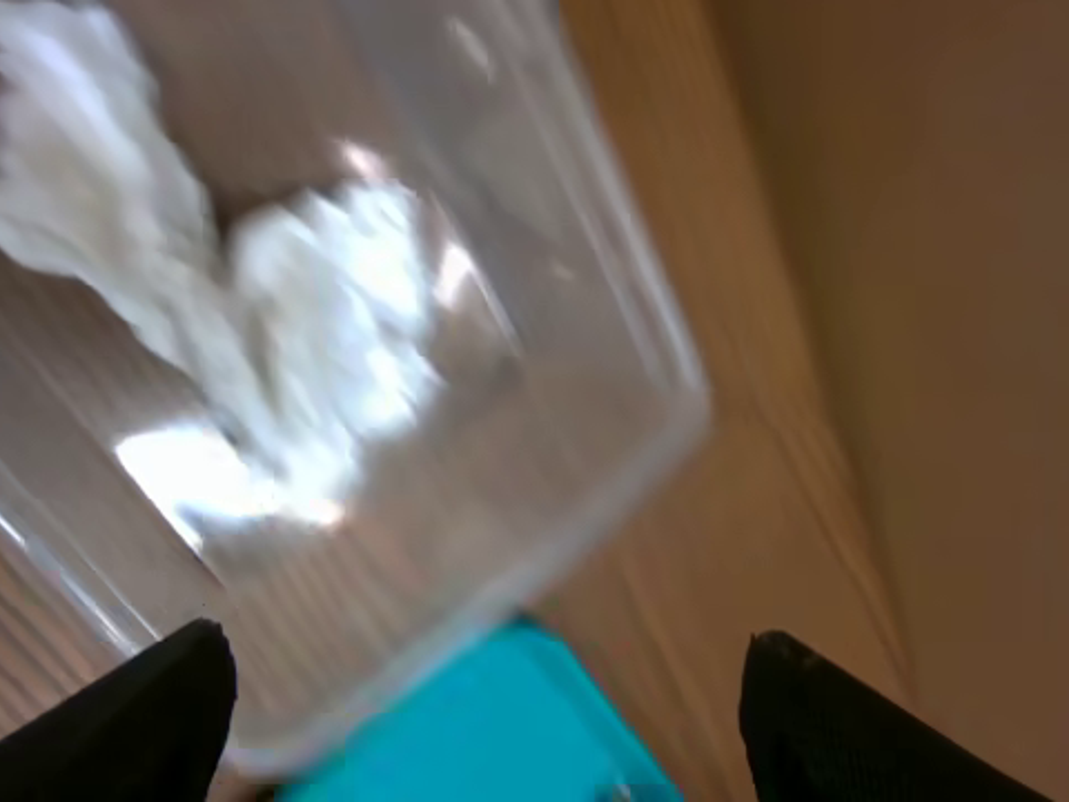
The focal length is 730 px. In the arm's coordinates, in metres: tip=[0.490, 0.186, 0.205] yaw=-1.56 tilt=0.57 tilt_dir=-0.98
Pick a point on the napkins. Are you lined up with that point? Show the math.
Napkins: pixel (288, 313)
Going straight down, the gripper lands at: (235, 419)
Offset right in the image ≈ 0.017 m
Offset up in the image ≈ 0.039 m
Image right, in the arm's axes = (cos(yaw), sin(yaw)) = (cos(-1.56), sin(-1.56)) = (0.011, -1.000)
Image up, in the arm's axes = (-sin(yaw), cos(yaw)) = (1.000, 0.011)
Move = offset right × image right + offset up × image up = 0.017 × (0.011, -1.000) + 0.039 × (1.000, 0.011) = (0.039, -0.017) m
New position = tip + move = (0.490, 0.186) + (0.039, -0.017) = (0.529, 0.169) m
Distance to move = √(0.039² + (-0.017)²) = 0.043 m
Lined up (within 0.02 m)? 0.043 ≥ 0.02, so no
